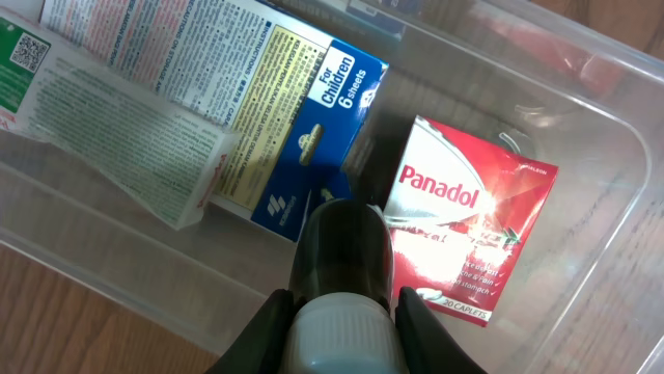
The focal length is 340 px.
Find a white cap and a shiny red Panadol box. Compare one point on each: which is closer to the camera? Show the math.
White cap: at (342, 341), depth ≈ 6.6 cm
Shiny red Panadol box: at (469, 193), depth ≈ 14.9 cm
Comparison: 6.6 < 14.9
Answer: white cap
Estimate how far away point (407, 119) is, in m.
0.188
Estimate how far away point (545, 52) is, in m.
0.176
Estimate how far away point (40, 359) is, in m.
0.239
